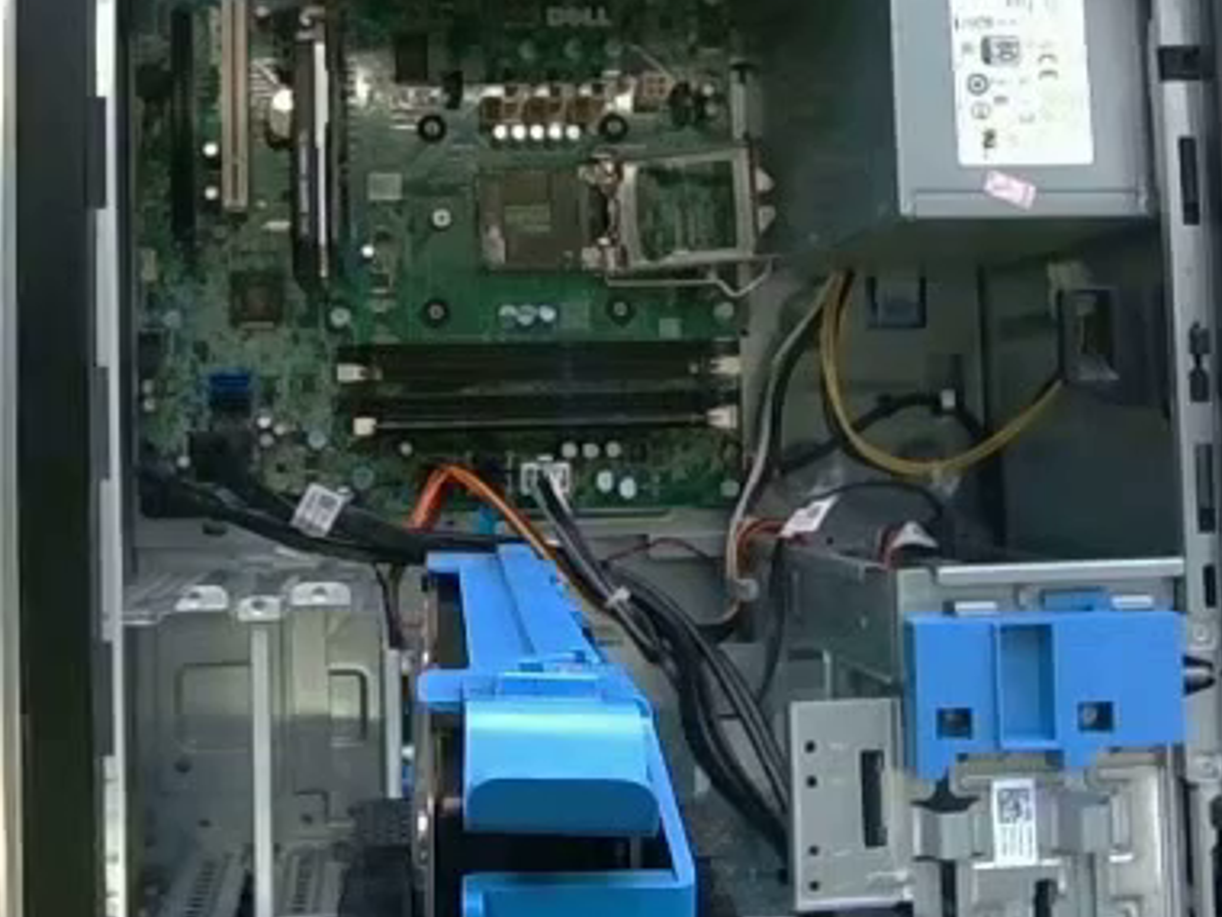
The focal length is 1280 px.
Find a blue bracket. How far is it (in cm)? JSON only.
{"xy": [1072, 677], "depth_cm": 36.7}
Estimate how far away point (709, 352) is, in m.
0.513
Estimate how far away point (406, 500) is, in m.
0.507
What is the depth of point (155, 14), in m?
0.514
